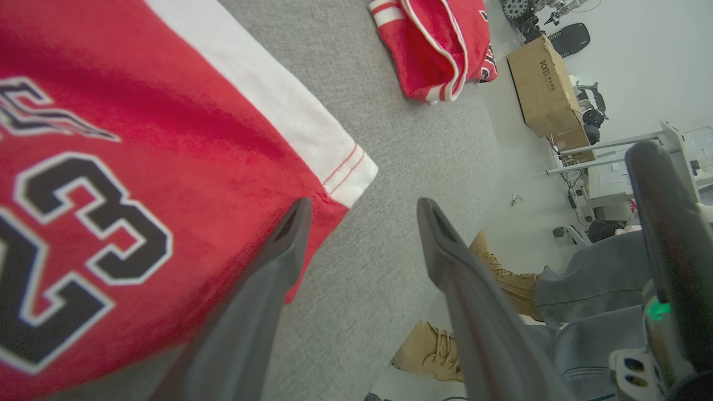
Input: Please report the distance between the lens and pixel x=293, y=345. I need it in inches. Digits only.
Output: 4.2
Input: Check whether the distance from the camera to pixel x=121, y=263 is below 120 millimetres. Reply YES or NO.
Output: YES
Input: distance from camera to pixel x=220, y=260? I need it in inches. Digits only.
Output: 3.2
